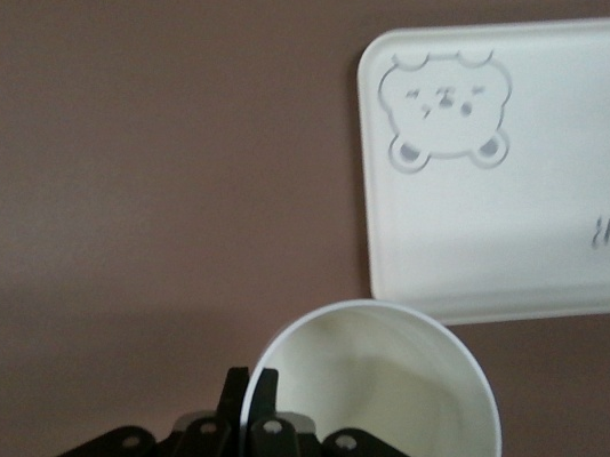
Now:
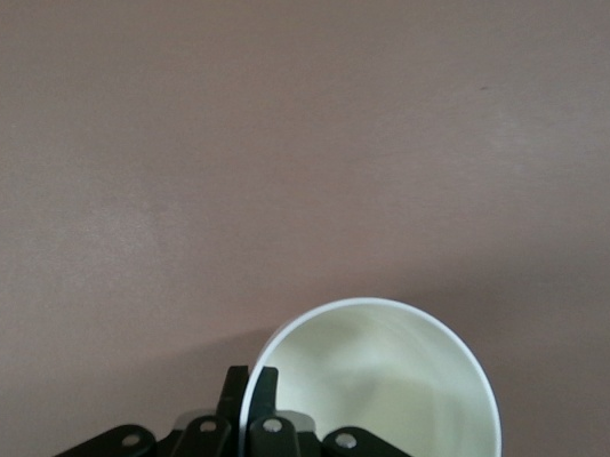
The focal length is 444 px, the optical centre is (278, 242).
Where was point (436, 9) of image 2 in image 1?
[203, 270]
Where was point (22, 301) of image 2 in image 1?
out of view
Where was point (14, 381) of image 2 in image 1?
out of view
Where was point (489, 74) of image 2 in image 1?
[235, 326]
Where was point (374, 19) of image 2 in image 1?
[153, 272]
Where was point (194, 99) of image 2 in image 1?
[10, 316]
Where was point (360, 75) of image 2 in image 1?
[137, 315]
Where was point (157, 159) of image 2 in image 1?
out of view
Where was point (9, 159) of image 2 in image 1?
out of view
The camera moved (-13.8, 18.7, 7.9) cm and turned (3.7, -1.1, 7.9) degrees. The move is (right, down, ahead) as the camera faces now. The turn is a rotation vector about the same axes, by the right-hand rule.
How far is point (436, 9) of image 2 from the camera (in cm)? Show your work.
In image 1: (203, 270)
Lens distortion: small
Without the rotation = (203, 270) rotated by (-3.7, 1.1, -7.9) degrees = (218, 308)
Disparity in y = 308 - 9 = 299 px
Pixels from centre = 308 - 242 = 66 px
Depth = (focal length * move down - pixels from centre * move ahead) / disparity = (444 * 18.7 - 66 * 7.9) / 299 = (8302.8 - 521.4) / 299 = 7781.4 / 299 = 26.0 cm
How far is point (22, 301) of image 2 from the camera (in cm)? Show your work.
In image 1: out of view, so can't triangulate
Estimated depth ~ 24.7 cm
